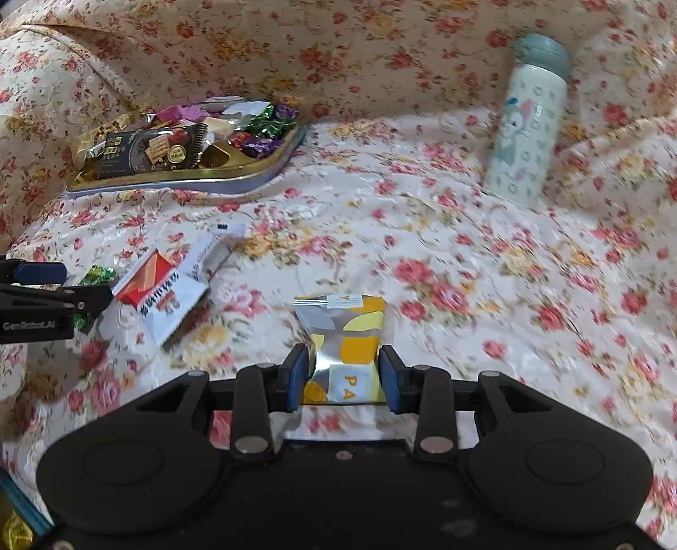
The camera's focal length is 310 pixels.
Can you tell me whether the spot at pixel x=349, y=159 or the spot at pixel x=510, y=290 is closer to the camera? Closer: the spot at pixel x=510, y=290
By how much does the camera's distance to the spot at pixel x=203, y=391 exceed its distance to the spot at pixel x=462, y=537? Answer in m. My estimate is 0.04 m.
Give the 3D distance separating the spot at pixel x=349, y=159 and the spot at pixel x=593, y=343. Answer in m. Estimated: 0.30 m.
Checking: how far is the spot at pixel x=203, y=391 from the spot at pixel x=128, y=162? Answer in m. ~0.31 m
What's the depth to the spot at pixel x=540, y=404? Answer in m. Depth: 0.07 m.
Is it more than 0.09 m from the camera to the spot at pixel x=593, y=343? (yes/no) Yes.
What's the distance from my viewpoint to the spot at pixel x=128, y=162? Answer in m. I'd say 0.26 m.
